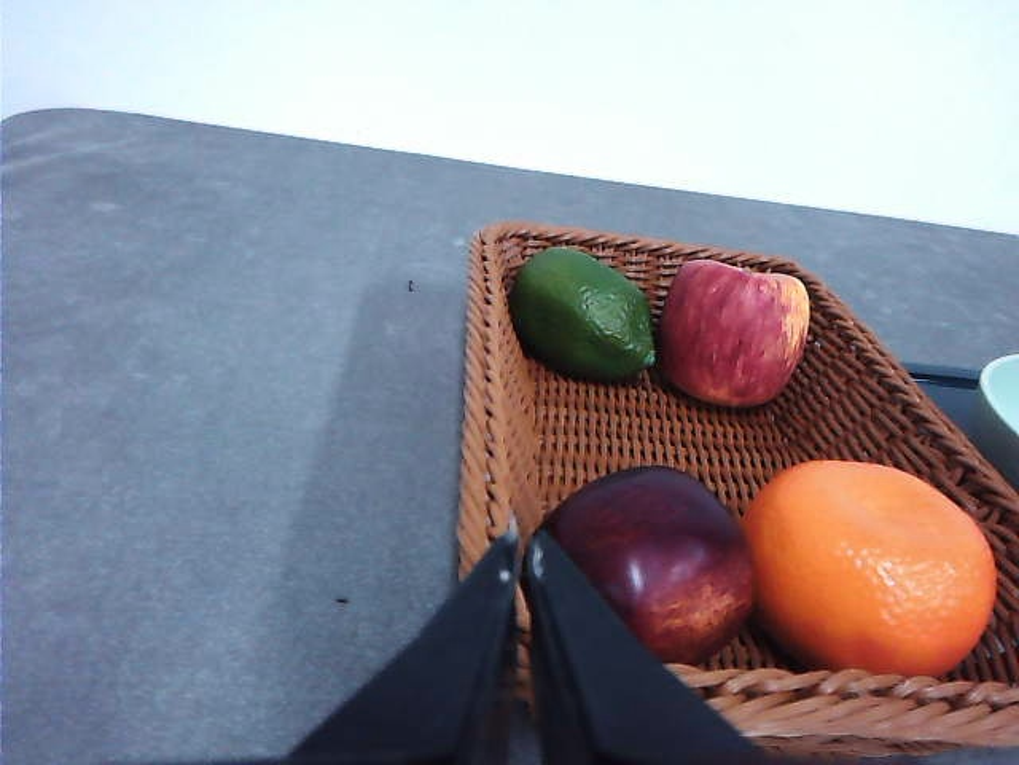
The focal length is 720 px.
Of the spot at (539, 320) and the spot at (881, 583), the spot at (881, 583) is higher.
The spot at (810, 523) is 65 millimeters above the table.
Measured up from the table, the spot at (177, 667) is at 0 millimeters.
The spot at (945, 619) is 61 millimeters above the table.
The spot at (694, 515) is 71 millimeters above the table.
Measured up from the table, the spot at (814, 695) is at 63 millimeters.
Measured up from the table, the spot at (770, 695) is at 64 millimeters.
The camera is 209 millimeters above the table.
